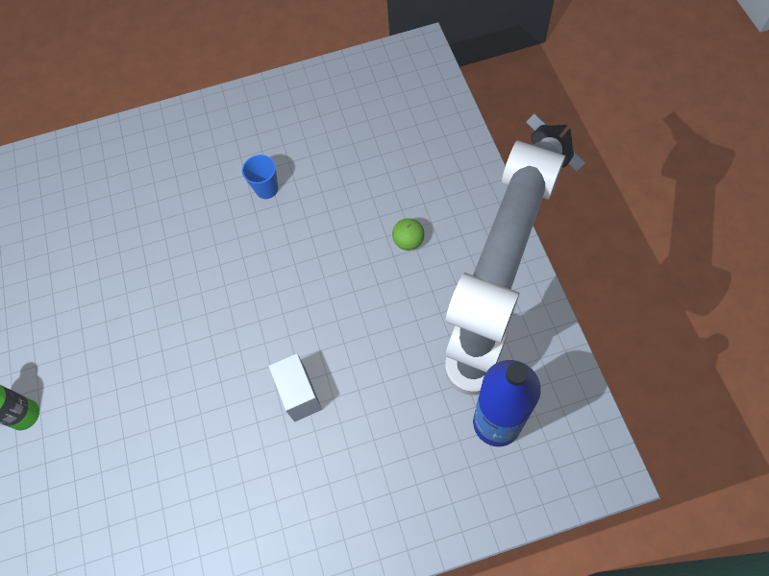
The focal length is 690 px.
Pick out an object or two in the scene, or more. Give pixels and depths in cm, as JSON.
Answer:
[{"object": "block", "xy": [295, 388], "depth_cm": 120.5}]

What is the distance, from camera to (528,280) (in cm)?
135.8

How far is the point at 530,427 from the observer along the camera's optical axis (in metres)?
1.24

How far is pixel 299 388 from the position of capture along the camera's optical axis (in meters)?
1.21

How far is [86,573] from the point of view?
3.882 ft

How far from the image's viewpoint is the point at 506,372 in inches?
38.71

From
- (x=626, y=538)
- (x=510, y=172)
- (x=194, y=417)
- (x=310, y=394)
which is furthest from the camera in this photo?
(x=626, y=538)

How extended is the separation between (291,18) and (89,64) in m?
0.79

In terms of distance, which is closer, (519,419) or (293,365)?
(519,419)

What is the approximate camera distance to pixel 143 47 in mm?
2642

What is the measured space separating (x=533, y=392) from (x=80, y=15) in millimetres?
2558

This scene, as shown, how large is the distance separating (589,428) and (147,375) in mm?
836

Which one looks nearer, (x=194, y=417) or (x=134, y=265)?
(x=194, y=417)

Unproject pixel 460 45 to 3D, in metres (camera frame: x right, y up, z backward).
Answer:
(0.269, 0.853, -2.409)

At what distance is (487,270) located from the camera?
3.242 feet

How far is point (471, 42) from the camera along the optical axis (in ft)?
7.92

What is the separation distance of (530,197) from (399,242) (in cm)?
35.2

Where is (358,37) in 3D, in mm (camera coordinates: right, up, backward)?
(-100, 949, -2598)
